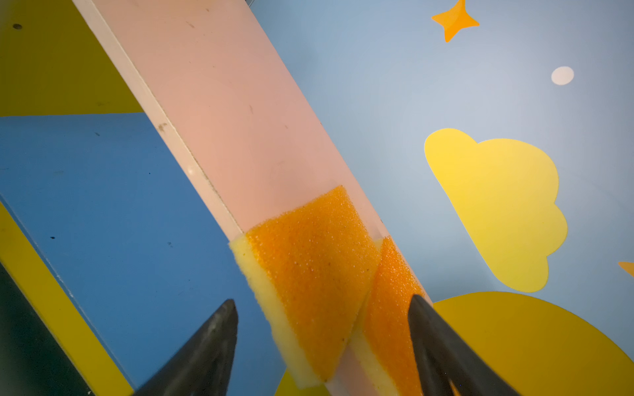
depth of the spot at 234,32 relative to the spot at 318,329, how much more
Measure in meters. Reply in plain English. Roughly 0.116 metres farther from the camera.
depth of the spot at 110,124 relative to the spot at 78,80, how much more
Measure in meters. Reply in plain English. Roughly 0.071 metres farther from the camera.
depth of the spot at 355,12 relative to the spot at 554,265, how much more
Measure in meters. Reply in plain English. Roughly 0.104 metres farther from the camera.
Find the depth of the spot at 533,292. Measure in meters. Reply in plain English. Looks like 0.316 metres.
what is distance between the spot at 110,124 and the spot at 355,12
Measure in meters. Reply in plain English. They're about 0.449 metres apart.
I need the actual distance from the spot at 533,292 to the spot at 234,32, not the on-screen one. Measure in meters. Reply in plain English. Roughly 0.494 metres.
